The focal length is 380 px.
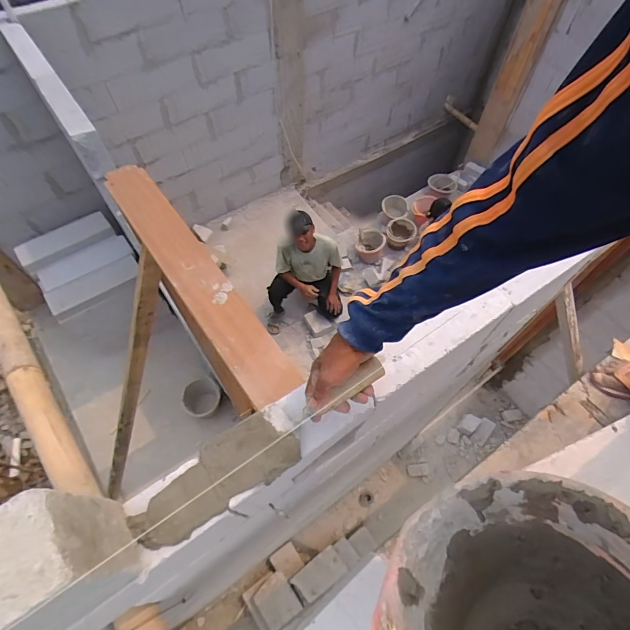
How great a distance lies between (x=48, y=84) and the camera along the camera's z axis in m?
1.993

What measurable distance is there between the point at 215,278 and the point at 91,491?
57.9 cm

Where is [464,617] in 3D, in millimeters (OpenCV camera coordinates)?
(189, 381, 453)

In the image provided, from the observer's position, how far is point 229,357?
0.780m

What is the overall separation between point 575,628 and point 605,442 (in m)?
0.499

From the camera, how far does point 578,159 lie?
26.6cm

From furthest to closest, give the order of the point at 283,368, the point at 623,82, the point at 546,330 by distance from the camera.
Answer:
the point at 546,330
the point at 283,368
the point at 623,82

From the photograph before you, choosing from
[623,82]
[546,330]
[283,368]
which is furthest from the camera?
[546,330]

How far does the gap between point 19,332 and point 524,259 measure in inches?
49.86

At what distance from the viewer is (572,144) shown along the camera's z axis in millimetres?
268

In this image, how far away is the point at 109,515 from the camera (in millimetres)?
475

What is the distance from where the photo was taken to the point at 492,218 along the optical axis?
13.74 inches

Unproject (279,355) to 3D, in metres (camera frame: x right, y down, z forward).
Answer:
(-0.073, 0.086, 0.786)

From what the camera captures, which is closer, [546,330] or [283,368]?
[283,368]

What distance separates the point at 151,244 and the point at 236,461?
0.598m

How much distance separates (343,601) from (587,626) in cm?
37.3

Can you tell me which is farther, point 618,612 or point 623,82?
point 618,612

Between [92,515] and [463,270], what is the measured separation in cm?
49.4

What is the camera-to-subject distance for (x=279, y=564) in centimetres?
247.6

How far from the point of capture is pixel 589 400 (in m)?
0.968

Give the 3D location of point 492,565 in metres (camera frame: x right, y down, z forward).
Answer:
(0.227, 0.321, 0.464)

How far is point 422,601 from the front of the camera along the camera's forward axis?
41.0cm

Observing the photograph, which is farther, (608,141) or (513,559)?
(513,559)
